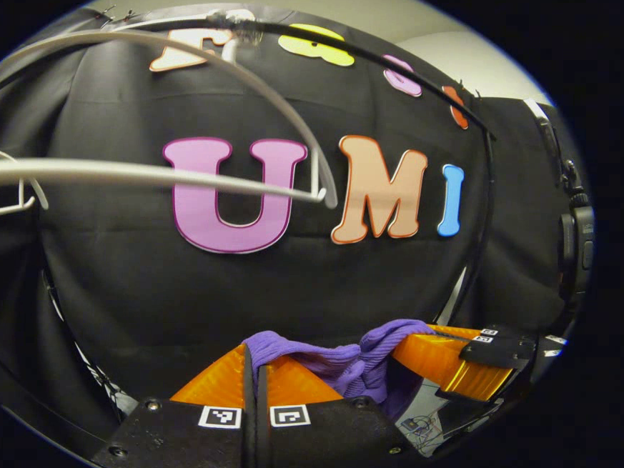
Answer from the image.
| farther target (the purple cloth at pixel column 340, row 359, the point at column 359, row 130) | The point at column 359, row 130 |
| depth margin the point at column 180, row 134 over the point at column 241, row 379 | 12 inches |
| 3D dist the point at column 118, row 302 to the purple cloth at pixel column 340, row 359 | 20 inches |
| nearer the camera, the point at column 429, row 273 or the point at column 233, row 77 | The point at column 233, row 77 |
